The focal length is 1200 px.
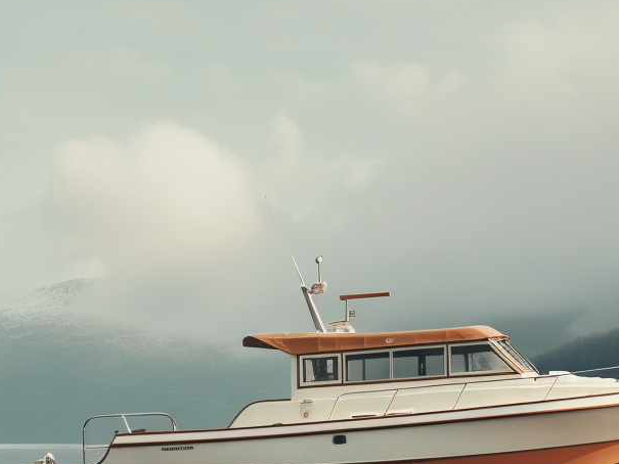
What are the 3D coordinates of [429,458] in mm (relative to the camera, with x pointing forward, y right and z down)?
(30571, 3056, 5797)

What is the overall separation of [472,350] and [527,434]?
2851 mm

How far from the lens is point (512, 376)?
31253mm

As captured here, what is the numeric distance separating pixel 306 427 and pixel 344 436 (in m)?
1.08

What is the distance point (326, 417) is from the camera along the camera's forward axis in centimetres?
3196

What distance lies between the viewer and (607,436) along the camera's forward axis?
3036cm

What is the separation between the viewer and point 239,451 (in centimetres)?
3244

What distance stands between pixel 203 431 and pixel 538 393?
31.0ft

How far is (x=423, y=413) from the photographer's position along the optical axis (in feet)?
99.6

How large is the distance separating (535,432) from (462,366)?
2.75m

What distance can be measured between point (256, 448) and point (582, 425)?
8.61 m

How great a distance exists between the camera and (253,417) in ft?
109

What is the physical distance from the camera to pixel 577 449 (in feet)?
99.3

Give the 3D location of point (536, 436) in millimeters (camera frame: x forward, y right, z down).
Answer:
(30133, 5748, 5215)

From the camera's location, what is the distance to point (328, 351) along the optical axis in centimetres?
3267

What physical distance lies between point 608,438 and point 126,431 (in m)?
13.6

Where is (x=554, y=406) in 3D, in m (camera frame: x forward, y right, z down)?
(29.71, 6.11, 4.38)

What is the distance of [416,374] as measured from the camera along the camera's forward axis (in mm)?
31967
